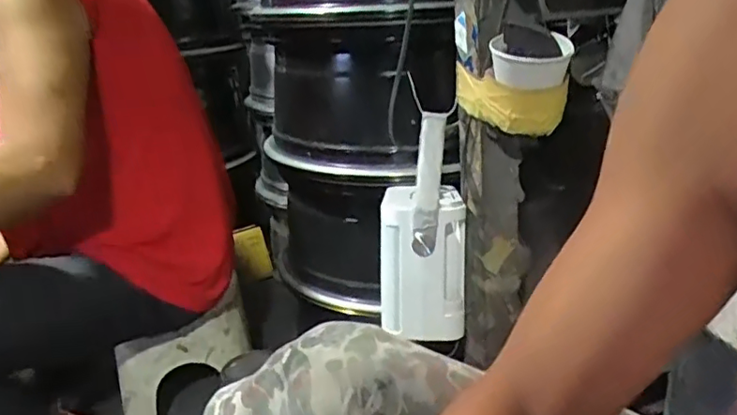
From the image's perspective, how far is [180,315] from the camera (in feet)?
3.004

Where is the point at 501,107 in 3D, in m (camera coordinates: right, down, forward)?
(0.140, -0.105, 0.616)

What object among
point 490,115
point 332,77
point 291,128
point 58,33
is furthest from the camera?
point 291,128

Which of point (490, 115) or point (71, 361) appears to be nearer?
point (490, 115)

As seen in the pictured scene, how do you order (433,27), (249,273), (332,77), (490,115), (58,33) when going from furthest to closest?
(249,273) > (332,77) > (433,27) > (58,33) > (490,115)

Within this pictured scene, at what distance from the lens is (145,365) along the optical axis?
3.262 feet

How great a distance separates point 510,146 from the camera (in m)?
0.691

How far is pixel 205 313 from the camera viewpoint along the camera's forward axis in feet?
3.172

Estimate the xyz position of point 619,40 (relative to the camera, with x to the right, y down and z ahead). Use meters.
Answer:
(0.278, -0.185, 0.648)

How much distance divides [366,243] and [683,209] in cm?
75.0

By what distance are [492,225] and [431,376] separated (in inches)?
12.86

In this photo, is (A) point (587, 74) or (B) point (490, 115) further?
(A) point (587, 74)

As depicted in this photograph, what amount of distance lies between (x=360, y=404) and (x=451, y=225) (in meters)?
0.315

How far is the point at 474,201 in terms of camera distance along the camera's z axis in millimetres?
722

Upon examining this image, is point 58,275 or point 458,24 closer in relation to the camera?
point 458,24

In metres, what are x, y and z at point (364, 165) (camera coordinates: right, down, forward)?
(-0.006, -0.062, 0.863)

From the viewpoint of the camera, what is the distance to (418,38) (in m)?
0.794

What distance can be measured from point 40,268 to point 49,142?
16.7 centimetres

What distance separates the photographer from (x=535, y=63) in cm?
59.1

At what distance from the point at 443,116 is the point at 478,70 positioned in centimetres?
8.4

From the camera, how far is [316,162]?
0.911 metres

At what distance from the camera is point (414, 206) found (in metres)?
0.663

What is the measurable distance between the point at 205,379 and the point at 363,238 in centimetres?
38.2
